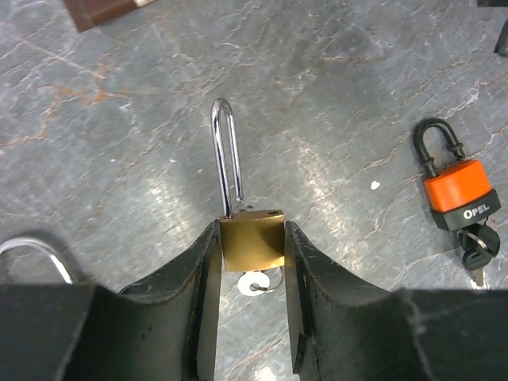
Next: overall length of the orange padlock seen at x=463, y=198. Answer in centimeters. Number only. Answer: 8.5
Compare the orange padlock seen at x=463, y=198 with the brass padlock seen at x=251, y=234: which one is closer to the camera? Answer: brass padlock
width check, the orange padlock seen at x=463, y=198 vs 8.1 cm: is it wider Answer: No.
